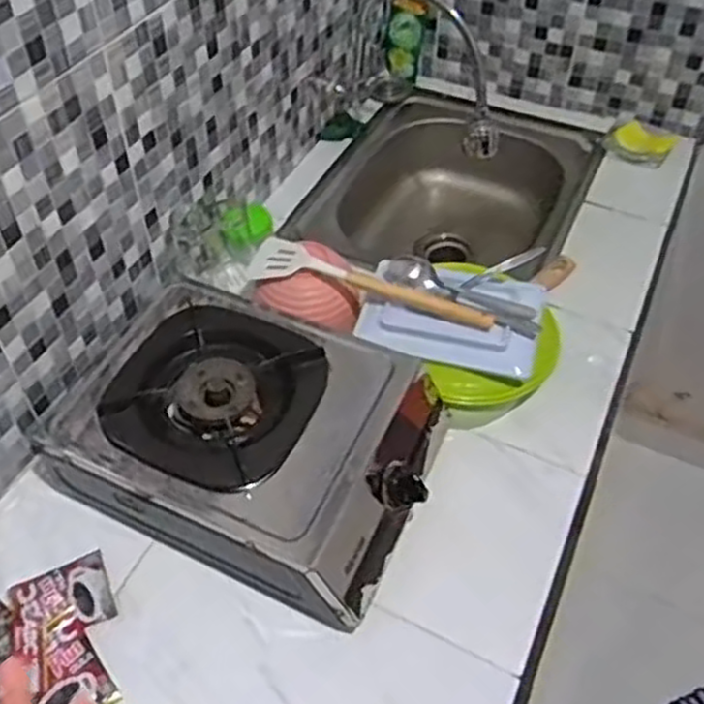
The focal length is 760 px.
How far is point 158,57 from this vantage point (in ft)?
2.736

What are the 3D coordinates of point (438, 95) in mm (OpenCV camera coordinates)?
(156, -469, 1386)

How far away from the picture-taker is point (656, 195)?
3.859ft

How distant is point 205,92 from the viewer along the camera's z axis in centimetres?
94.1

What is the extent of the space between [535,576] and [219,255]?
58.5 cm

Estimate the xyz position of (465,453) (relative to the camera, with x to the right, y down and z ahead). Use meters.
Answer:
(0.127, 0.115, 0.888)

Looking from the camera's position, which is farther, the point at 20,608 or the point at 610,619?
the point at 610,619

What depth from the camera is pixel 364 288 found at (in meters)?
0.945

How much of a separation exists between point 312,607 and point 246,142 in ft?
2.111

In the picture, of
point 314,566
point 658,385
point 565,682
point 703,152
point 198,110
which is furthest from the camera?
point 658,385

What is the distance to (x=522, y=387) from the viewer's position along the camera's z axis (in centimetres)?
89.0

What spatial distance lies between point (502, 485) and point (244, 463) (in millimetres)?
285

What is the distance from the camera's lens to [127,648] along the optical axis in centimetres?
74.8

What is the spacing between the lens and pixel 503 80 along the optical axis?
53.24 inches

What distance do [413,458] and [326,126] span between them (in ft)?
2.264

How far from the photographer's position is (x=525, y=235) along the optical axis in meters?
1.245

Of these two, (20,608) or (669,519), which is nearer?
(20,608)

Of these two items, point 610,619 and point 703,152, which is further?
point 610,619

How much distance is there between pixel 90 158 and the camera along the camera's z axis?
0.795 meters

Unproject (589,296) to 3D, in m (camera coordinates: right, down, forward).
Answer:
(0.312, -0.074, 1.036)

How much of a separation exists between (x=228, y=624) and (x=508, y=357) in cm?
41.6

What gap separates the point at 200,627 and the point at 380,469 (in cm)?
24.0

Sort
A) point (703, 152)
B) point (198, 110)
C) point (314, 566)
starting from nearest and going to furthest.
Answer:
1. point (314, 566)
2. point (198, 110)
3. point (703, 152)
